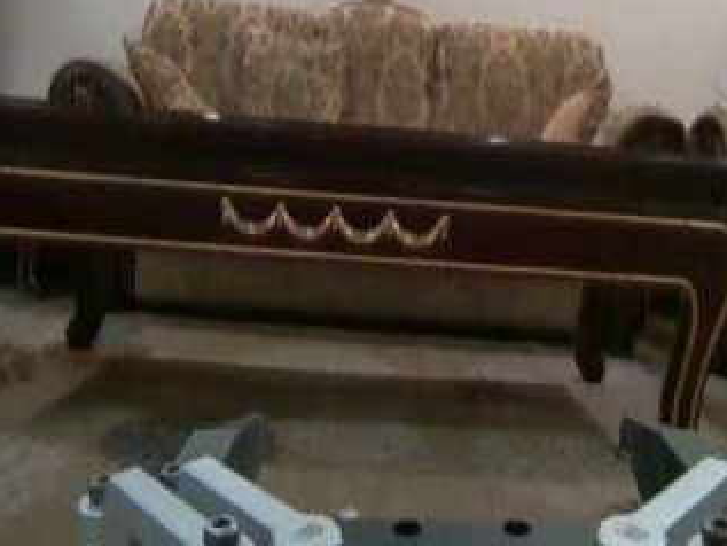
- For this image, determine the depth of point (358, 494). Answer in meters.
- 1.369 m.
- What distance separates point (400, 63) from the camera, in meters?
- Its depth is about 3.145 m.
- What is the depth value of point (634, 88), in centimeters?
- Maybe 334.0 cm.
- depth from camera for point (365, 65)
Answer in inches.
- Roughly 123.6 in from the viewpoint.
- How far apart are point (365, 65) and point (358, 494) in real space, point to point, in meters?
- approx 2.019 m
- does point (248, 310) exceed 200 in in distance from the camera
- No.
